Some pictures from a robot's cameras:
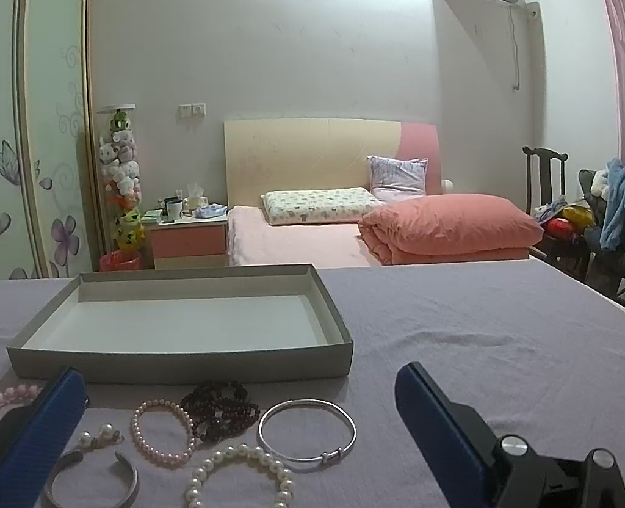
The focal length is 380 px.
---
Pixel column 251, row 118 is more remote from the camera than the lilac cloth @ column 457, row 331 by 1.83 meters.
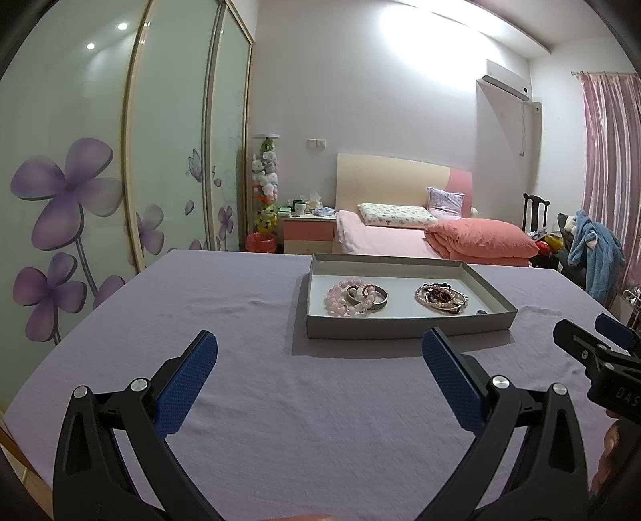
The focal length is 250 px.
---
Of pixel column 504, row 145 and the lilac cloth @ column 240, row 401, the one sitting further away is pixel column 504, row 145.
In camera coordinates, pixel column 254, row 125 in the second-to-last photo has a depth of 2.19 meters.
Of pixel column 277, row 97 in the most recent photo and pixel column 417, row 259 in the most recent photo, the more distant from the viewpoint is pixel column 277, row 97 in the most recent photo.
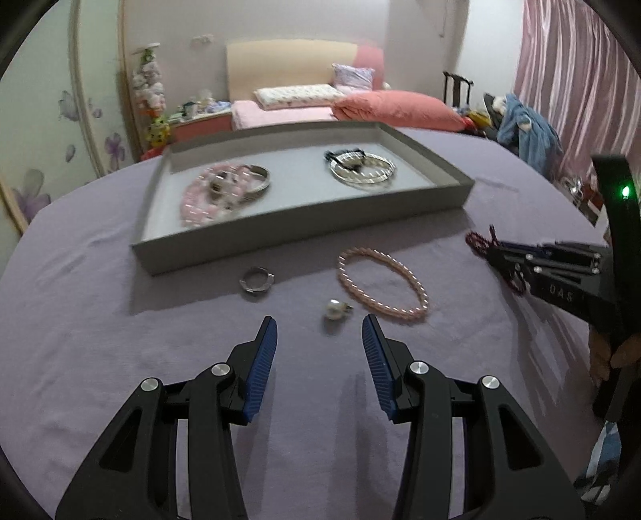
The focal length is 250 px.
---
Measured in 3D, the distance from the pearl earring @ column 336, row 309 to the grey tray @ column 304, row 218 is 0.07 meters.
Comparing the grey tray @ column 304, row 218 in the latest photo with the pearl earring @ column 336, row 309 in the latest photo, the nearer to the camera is the pearl earring.
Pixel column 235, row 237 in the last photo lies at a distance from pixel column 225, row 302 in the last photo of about 0.04 meters.
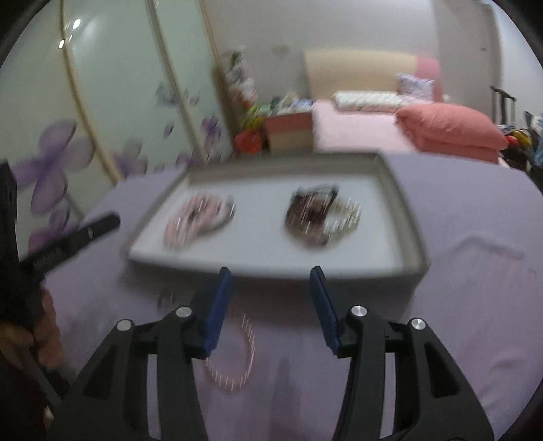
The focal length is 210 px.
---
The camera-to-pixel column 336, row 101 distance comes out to 1.50 meters.
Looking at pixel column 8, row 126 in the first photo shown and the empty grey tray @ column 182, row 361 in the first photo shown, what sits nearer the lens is the empty grey tray @ column 182, row 361 in the first photo shown.
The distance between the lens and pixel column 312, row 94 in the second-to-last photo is 1.53 meters.
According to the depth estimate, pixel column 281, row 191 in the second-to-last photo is 0.24 meters from the camera.
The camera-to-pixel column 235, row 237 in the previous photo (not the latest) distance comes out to 0.16 meters.
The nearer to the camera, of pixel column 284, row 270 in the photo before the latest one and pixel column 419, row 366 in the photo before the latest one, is pixel column 419, row 366 in the photo before the latest one.
